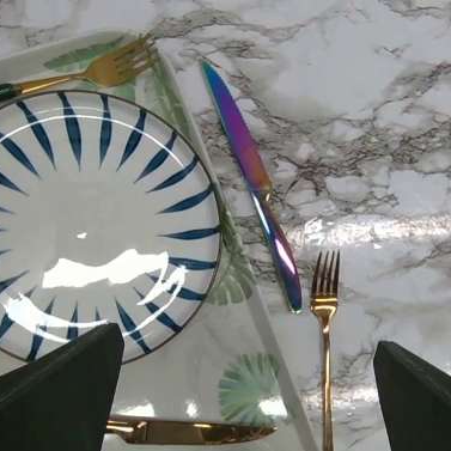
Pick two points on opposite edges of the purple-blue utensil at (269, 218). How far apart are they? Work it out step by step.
Real size ≈ 20.2 cm
Endpoints: (216, 72), (302, 305)
Size in the image = √((302 - 216)² + (305 - 72)²) = 248 px
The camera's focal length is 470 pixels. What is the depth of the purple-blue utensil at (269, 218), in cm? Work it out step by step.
Depth = focal length · real size / size in the image = 470 · 20.2 / 248 = 38.3 cm
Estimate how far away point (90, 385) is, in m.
0.13
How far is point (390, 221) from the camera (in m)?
0.41
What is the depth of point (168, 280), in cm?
35.9
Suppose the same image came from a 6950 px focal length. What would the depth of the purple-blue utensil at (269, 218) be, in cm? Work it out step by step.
Depth = focal length · real size / size in the image = 6950 · 20.2 / 248 = 566.1 cm
